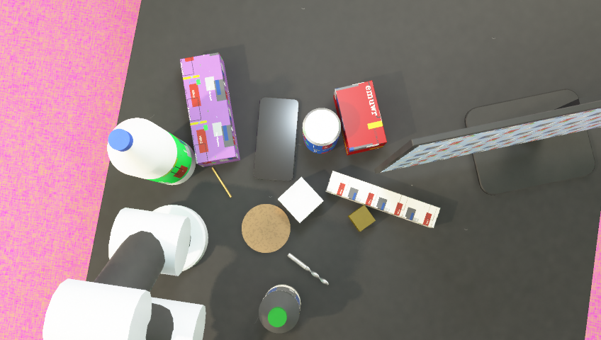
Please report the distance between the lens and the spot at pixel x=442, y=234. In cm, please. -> 107.9 cm
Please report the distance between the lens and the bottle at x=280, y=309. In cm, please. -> 90.9 cm
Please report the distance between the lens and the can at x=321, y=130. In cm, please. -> 97.7 cm
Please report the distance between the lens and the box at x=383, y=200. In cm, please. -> 104.0 cm
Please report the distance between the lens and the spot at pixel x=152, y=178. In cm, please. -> 92.6 cm
